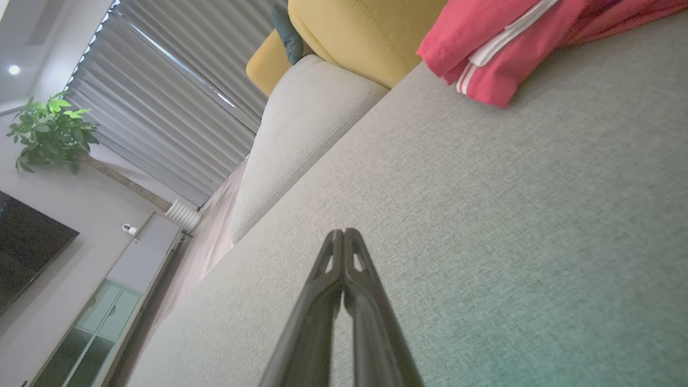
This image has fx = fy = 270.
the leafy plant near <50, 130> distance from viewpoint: 2.6 meters.
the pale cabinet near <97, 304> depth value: 1.9 meters.
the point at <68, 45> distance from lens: 3.0 meters.
